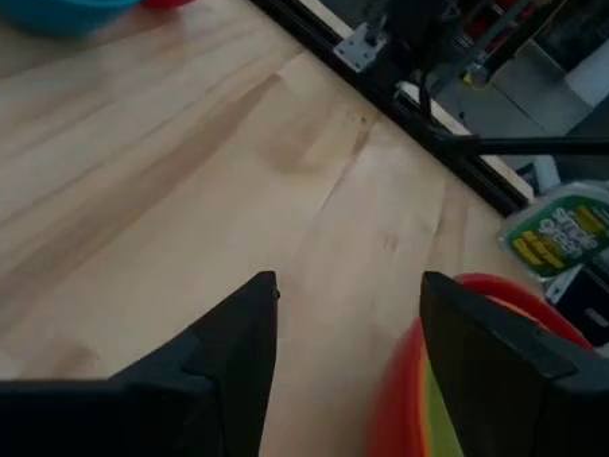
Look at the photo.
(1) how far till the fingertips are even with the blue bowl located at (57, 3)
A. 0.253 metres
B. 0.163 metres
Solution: A
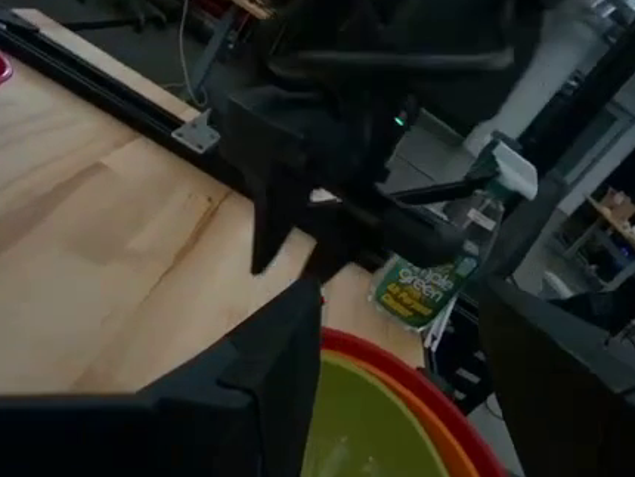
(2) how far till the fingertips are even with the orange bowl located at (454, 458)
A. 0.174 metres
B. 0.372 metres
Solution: A
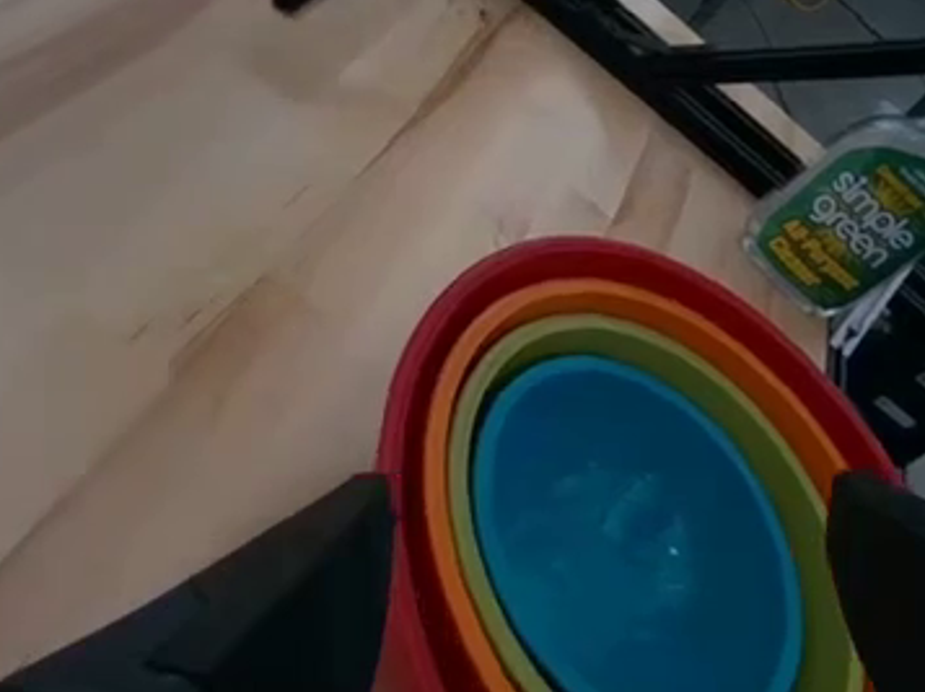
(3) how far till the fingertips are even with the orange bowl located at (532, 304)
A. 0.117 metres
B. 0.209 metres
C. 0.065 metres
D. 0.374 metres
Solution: B
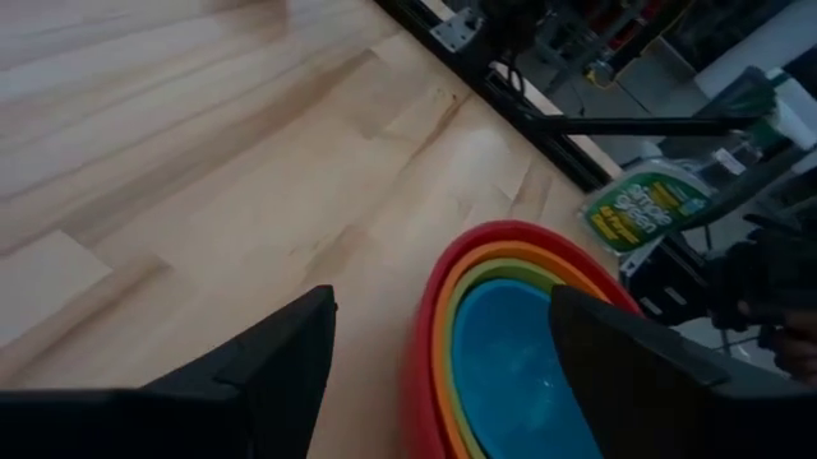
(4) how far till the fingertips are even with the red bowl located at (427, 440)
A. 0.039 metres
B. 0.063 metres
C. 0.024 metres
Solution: B
